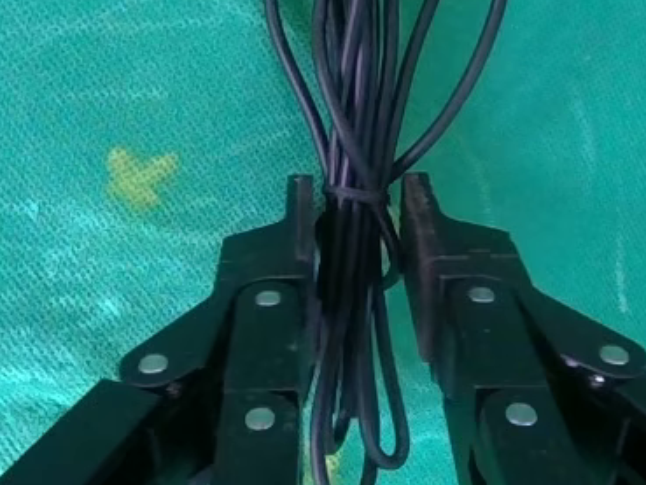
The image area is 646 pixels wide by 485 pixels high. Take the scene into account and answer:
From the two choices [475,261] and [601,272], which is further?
[601,272]

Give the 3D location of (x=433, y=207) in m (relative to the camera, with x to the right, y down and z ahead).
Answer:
(0.020, -0.006, 0.137)

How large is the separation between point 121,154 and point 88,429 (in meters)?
0.08

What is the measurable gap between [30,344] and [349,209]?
2.96 inches

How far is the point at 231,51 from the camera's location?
0.514 feet

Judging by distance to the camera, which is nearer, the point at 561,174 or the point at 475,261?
the point at 475,261

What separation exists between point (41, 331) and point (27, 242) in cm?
2.0

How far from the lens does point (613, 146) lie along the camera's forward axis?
17.9cm

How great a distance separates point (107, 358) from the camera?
6.54 inches

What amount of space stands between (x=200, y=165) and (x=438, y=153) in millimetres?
52

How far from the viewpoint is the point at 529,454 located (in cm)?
8.3

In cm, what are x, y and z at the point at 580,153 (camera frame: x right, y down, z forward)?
(6.0, -2.1, 17.7)

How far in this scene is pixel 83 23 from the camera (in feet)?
0.48

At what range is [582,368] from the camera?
9.9 centimetres

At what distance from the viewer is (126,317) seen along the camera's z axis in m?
0.17

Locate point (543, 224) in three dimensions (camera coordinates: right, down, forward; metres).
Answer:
(0.051, -0.004, 0.179)

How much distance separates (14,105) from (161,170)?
31 millimetres

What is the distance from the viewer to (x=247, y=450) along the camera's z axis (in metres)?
0.08

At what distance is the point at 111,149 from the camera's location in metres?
0.15
